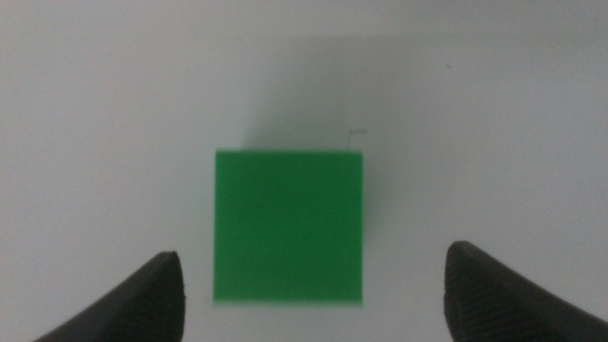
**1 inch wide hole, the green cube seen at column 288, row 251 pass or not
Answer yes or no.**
No

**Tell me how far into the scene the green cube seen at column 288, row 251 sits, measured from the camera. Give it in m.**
Estimated at 0.143 metres.

